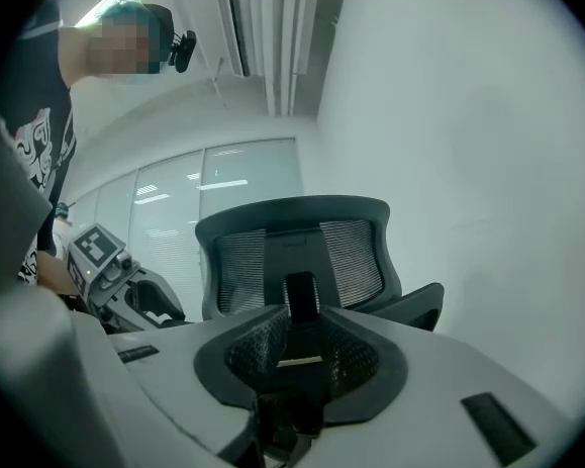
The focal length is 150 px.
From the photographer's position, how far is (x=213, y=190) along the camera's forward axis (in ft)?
4.755

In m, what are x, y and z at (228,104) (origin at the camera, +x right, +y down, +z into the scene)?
(-0.872, -1.685, 1.566)

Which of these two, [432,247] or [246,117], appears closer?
[432,247]

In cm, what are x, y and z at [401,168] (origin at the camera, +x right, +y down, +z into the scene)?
(43.9, -26.5, 49.7)

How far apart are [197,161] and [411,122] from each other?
75.48 inches

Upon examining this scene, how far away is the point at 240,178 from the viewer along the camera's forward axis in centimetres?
146.8

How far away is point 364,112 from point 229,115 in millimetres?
1695

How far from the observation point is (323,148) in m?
1.468

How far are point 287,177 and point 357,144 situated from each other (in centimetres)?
80.8

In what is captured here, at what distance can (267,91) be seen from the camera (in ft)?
4.028

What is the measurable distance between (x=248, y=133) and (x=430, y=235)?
1.885m

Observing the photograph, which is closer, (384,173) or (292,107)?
(384,173)

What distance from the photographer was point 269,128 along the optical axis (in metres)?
1.537

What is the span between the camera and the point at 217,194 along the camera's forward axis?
4.737 ft

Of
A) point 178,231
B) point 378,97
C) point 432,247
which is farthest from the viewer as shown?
point 178,231

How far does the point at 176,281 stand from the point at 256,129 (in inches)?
72.71

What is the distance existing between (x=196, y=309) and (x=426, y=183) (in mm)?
1907

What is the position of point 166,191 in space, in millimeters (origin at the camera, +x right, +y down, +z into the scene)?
(-1439, -462, 1438)

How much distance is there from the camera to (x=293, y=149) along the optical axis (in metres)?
1.521

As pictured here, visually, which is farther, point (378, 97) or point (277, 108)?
point (277, 108)

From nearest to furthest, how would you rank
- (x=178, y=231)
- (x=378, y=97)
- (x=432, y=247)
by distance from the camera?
(x=432, y=247) < (x=378, y=97) < (x=178, y=231)

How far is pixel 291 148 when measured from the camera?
1522mm

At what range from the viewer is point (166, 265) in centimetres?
134.7
